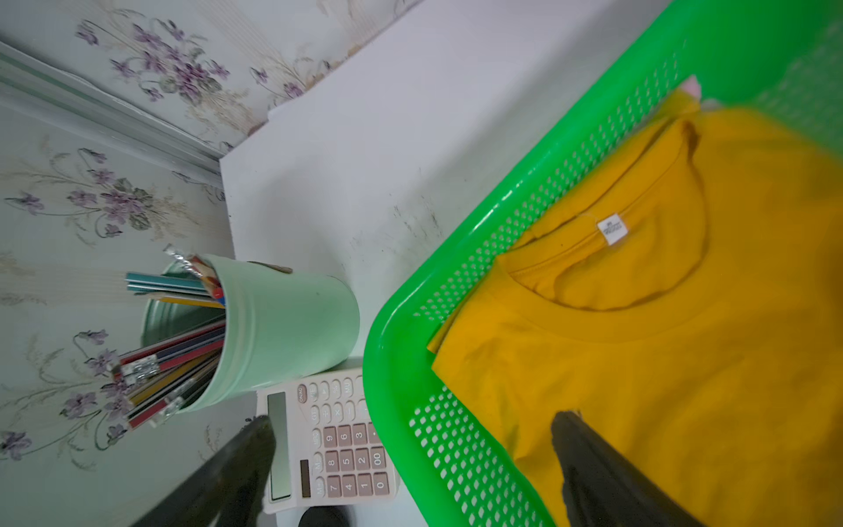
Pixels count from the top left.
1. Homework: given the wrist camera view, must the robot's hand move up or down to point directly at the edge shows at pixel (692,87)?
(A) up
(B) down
A
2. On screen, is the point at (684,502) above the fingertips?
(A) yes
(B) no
B
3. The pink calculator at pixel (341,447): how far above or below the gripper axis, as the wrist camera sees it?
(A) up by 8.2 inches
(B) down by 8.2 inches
B
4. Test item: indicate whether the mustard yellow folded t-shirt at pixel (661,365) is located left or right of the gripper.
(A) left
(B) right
B
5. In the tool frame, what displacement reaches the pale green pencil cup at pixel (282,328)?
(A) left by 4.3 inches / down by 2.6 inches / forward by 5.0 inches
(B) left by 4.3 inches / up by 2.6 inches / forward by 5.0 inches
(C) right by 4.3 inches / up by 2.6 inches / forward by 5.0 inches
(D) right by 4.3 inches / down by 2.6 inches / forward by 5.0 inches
A
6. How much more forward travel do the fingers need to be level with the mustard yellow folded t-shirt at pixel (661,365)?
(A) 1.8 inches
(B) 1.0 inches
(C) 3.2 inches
C
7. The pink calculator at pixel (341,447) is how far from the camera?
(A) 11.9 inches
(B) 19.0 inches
A
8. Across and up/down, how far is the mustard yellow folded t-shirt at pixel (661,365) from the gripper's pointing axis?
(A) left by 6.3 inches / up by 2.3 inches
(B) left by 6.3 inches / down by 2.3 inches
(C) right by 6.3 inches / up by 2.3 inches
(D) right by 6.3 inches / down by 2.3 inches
D
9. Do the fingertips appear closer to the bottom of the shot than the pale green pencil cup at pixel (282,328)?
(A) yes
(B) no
A
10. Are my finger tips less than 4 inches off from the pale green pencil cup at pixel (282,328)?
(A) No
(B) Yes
A
